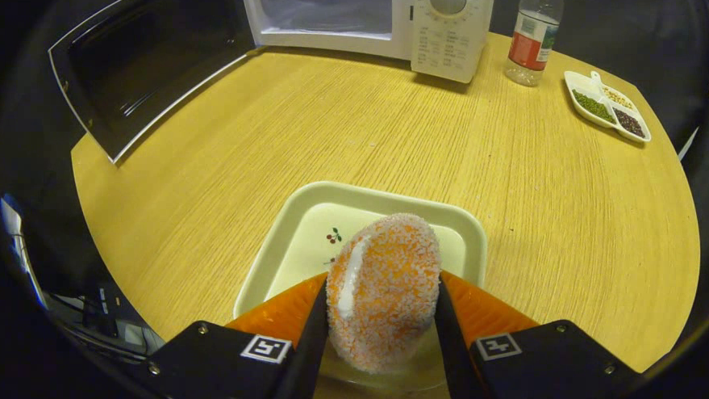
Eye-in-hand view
Estimate depth: the crumbed food.
=> approx. 10.7 centimetres
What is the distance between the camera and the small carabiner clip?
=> I can't see the small carabiner clip here.
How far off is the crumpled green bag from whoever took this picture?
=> No crumpled green bag in view, so I can't say.
